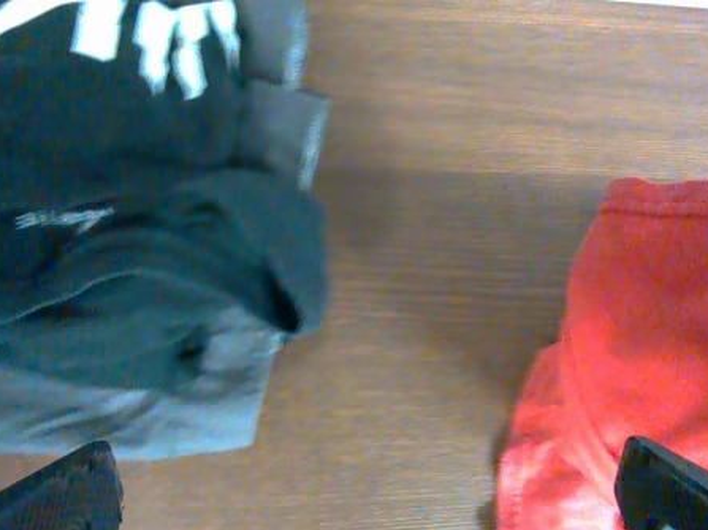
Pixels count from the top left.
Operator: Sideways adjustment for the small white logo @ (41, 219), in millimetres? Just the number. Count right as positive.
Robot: -135
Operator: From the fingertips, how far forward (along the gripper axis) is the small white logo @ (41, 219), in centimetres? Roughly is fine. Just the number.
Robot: 13
